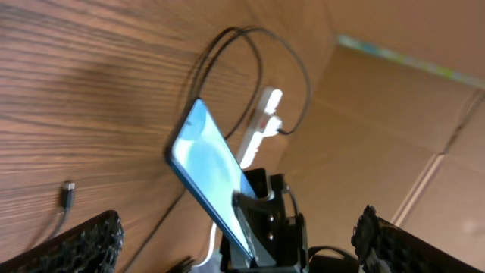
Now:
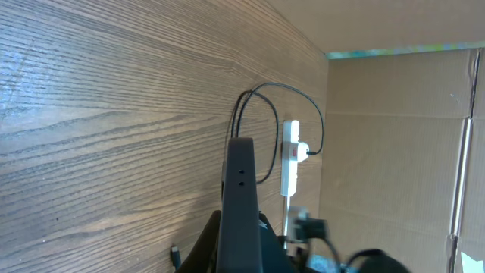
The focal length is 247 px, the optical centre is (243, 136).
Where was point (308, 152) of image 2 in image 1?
[278, 129]
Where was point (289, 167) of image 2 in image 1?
[252, 138]
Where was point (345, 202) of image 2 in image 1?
[293, 192]
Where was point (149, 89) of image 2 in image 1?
out of view
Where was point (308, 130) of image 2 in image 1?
[287, 106]
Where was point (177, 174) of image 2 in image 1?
[101, 92]
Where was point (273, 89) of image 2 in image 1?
[269, 44]
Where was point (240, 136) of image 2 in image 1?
[208, 79]
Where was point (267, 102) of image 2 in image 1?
[255, 55]
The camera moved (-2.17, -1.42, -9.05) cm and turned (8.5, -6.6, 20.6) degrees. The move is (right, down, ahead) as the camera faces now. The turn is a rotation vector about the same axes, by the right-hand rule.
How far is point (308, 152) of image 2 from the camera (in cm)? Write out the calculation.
Match in image 1: (278, 129)
Lens distortion: small
With the camera's turn undone = (278, 129) rotated by (-8.5, 6.6, -20.6) degrees = (309, 148)
Disparity in y = 148 − 152 = -4 px, too small to triangulate
Depth ≈ 64.9 cm
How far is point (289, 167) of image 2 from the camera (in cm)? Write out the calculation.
Match in image 1: (252, 138)
Lens distortion: small
With the camera's turn undone = (252, 138) rotated by (-8.5, 6.6, -20.6) degrees = (287, 166)
Disparity in x = 287 − 289 = -2 px, too small to triangulate
Depth ≈ 65.5 cm
